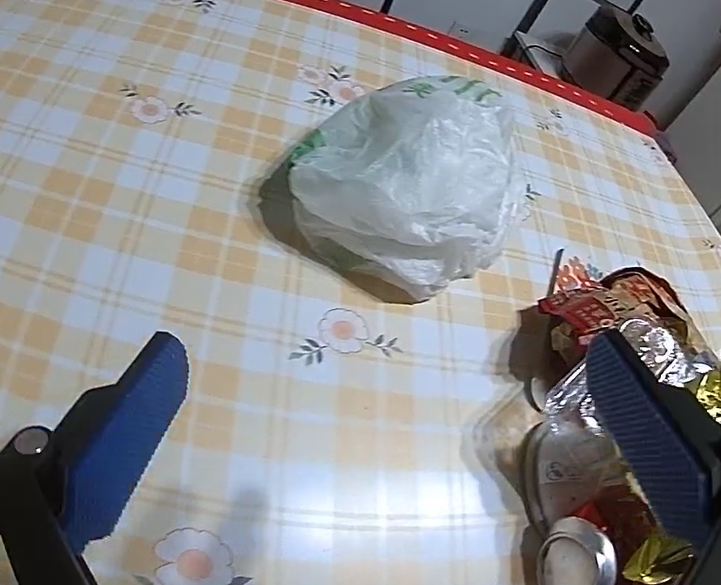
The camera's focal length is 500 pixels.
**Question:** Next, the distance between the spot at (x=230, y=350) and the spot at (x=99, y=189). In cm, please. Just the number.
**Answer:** 14.0

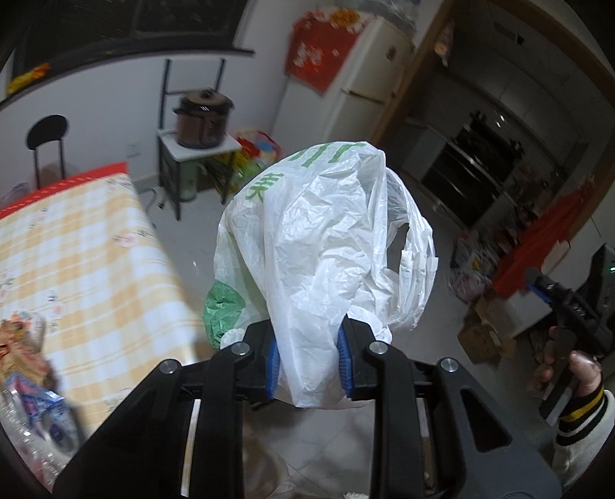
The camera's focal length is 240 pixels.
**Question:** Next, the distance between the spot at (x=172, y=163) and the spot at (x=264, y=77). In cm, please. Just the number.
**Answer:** 85.7

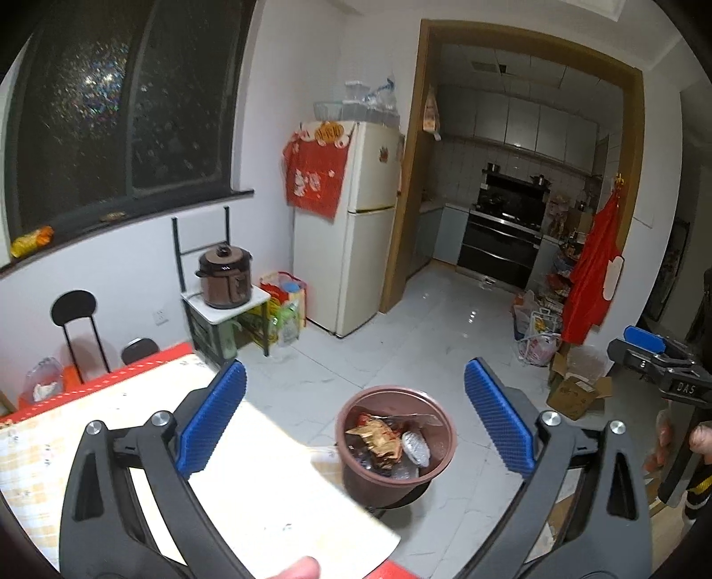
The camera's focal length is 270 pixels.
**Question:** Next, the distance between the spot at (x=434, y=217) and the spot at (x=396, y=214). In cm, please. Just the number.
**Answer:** 122.5

